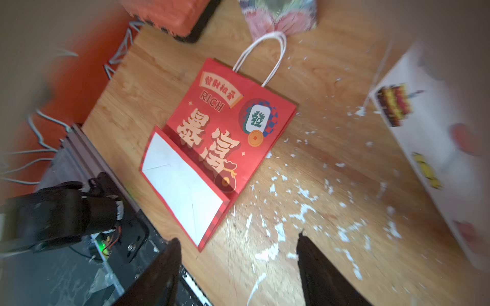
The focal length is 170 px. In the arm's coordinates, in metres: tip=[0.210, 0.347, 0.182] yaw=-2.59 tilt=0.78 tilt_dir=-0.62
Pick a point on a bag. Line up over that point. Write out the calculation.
Bag: pixel (225, 126)
Going straight down, the gripper lands at: (282, 214)
Gap right in the image: about -0.093 m
Gap up in the image: about 0.136 m
Image right, in the arm's axes = (cos(yaw), sin(yaw)) = (cos(-2.59), sin(-2.59)) = (-0.852, -0.524)
Image up, in the arm's axes = (-sin(yaw), cos(yaw)) = (0.524, -0.852)
Move = gap right * image right + gap up * image up = -0.093 * (-0.852, -0.524) + 0.136 * (0.524, -0.852) = (0.151, -0.067) m
New position = tip + move = (0.210, 0.347) + (0.151, -0.067) = (0.361, 0.280) m
Length of the move = sqrt(0.151^2 + (-0.067)^2) = 0.165 m
Lined up before moving (within 0.02 m)? 0.165 >= 0.02, so no
